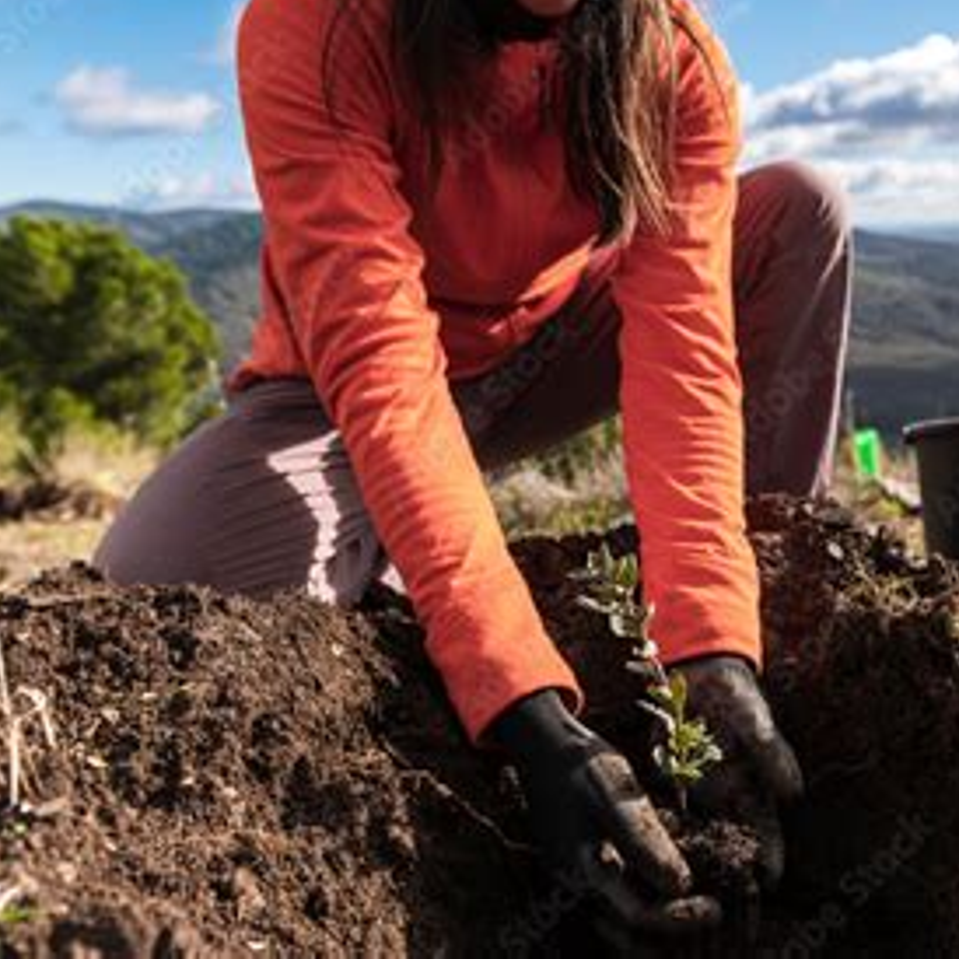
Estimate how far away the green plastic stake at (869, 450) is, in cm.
530.9
